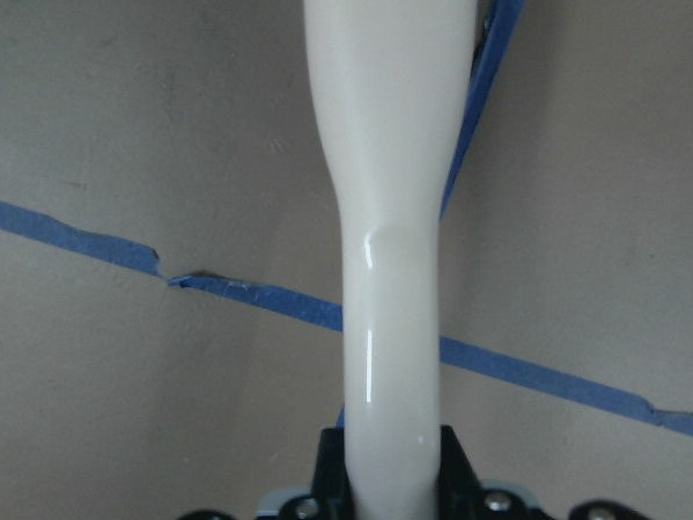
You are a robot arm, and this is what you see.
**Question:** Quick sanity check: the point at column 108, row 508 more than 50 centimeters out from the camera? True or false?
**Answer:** false

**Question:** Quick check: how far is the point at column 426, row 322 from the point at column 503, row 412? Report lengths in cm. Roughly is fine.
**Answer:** They're about 9 centimeters apart.

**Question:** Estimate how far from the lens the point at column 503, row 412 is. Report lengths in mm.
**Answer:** I'd estimate 203 millimeters.

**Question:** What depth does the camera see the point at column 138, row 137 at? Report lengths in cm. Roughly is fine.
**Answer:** I'd say 17 centimeters.

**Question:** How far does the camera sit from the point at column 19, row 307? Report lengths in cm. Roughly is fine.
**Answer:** About 19 centimeters.

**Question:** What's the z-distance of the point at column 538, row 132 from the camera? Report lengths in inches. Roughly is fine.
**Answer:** Approximately 7 inches.

